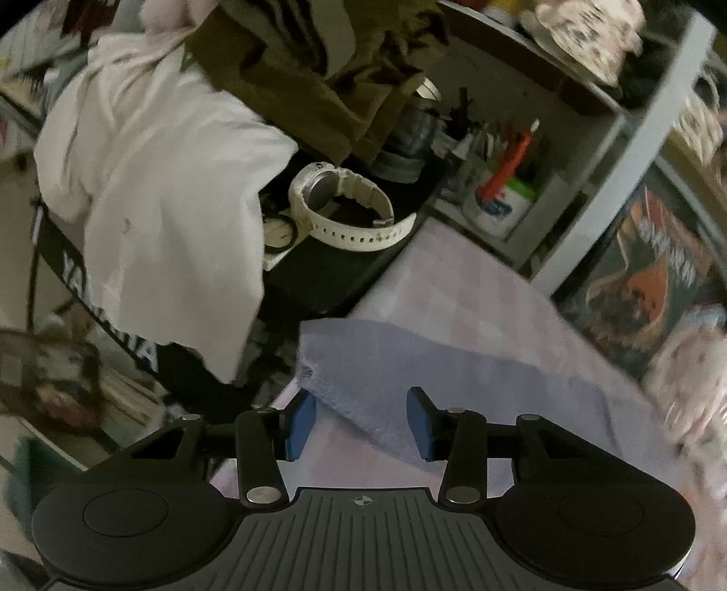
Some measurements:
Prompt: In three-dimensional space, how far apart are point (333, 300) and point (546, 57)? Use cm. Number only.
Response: 44.7

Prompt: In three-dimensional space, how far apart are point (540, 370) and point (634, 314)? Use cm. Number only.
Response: 22.4

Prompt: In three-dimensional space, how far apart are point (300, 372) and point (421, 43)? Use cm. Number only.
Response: 36.3

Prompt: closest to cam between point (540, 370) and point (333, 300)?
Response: point (333, 300)

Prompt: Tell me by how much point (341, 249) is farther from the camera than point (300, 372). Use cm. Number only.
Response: 6.0

